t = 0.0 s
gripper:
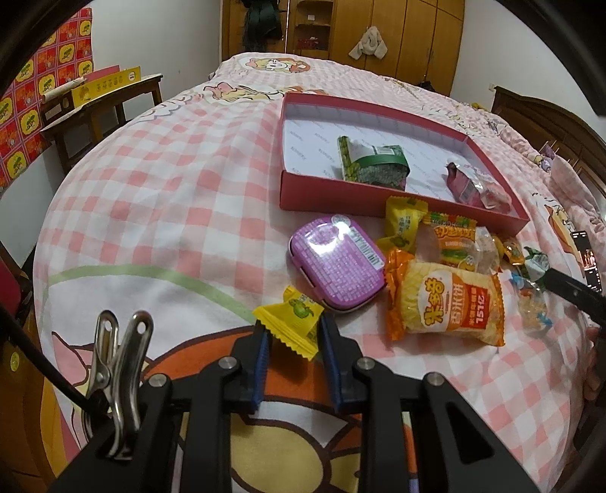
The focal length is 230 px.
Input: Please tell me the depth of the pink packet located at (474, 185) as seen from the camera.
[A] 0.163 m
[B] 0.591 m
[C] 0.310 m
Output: A
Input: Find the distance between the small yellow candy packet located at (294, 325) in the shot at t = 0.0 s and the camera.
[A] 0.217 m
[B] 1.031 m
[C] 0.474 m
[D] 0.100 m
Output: D
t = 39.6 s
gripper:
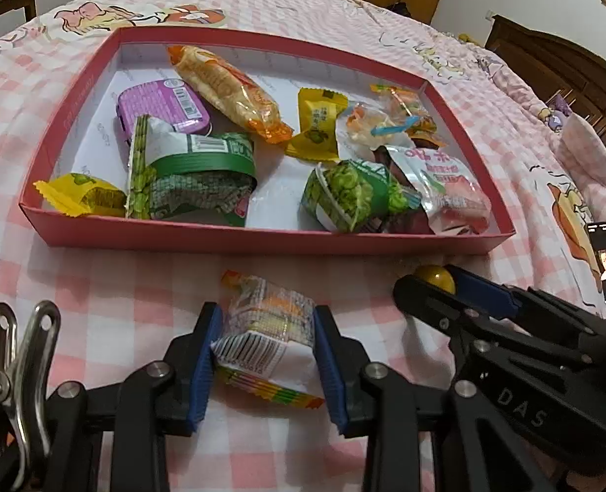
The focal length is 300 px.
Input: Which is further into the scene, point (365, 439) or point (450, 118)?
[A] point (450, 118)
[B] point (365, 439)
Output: A
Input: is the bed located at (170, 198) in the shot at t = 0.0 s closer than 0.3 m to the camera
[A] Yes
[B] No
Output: A
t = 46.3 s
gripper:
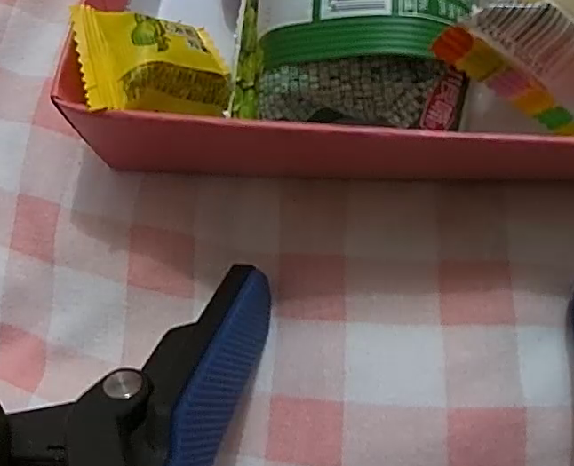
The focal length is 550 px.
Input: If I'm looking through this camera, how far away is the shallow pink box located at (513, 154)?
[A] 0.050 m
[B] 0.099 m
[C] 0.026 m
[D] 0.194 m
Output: B
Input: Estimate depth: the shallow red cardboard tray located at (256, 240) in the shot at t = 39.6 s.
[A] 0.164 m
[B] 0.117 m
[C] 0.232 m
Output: B
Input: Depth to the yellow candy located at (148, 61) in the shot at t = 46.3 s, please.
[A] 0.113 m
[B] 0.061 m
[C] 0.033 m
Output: A
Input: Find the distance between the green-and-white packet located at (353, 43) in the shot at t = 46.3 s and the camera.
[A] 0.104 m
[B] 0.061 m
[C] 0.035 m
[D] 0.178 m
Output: A
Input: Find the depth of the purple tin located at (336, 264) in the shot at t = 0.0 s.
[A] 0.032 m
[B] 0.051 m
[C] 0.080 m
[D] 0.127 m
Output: D
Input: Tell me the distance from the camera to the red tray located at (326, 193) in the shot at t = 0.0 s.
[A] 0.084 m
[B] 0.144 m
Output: B
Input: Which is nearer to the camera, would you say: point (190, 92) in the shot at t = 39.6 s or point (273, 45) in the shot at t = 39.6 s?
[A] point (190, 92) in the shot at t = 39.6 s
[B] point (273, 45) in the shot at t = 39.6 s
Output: A
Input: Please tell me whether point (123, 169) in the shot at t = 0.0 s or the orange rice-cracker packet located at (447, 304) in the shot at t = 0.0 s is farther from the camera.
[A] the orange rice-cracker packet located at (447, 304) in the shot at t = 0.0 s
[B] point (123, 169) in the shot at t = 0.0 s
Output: B
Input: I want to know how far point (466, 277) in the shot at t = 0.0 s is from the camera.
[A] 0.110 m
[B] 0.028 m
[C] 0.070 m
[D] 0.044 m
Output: A
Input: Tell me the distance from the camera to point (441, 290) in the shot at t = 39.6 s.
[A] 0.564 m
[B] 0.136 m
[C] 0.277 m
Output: B
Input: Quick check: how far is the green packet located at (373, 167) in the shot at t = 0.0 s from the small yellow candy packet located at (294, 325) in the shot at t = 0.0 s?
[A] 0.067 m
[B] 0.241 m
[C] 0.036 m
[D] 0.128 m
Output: D
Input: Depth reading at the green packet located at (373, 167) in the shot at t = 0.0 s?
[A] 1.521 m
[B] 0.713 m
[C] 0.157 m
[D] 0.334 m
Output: C
